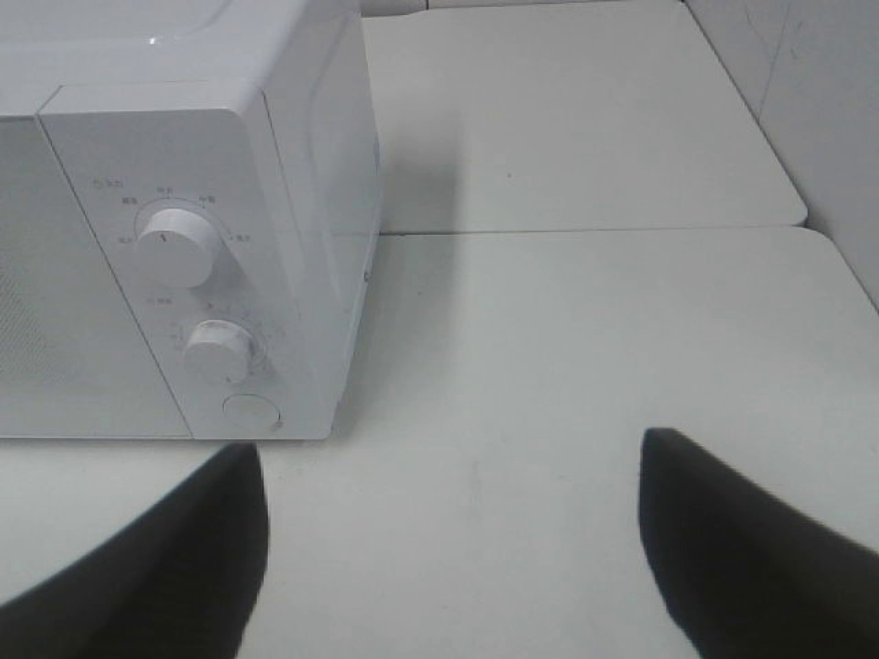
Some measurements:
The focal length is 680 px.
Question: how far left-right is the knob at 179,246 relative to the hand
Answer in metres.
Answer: left by 0.120 metres

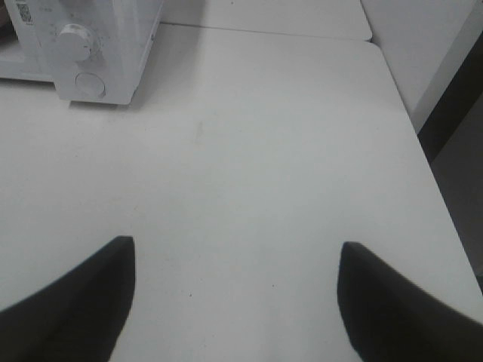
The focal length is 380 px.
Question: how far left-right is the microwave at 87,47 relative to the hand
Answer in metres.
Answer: left by 0.166 metres

